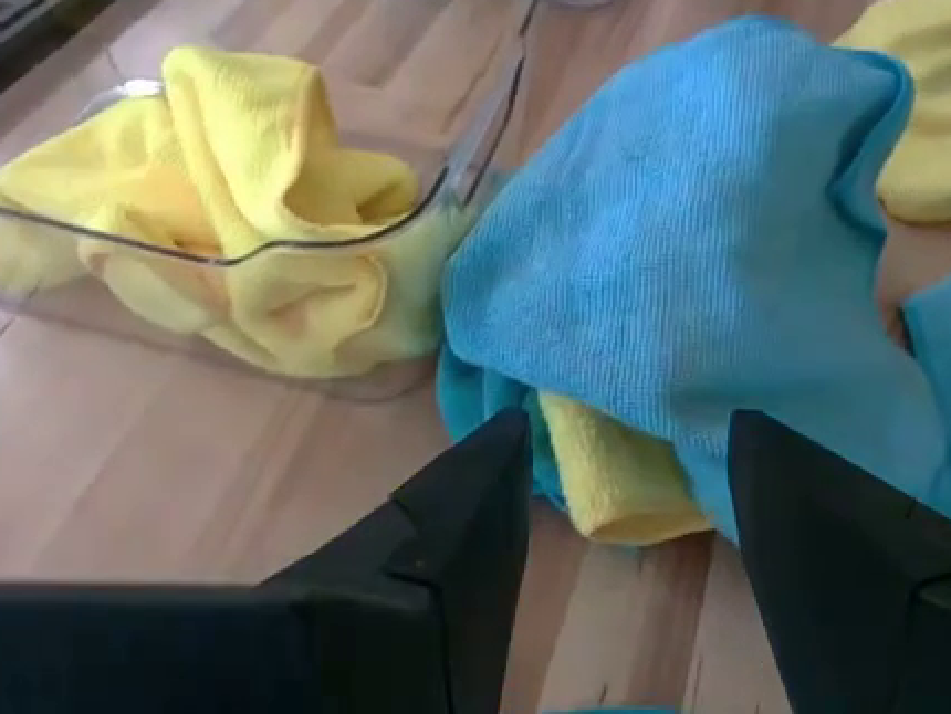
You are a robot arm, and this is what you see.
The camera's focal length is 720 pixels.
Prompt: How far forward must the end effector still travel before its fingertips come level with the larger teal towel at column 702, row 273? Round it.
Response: 11 cm

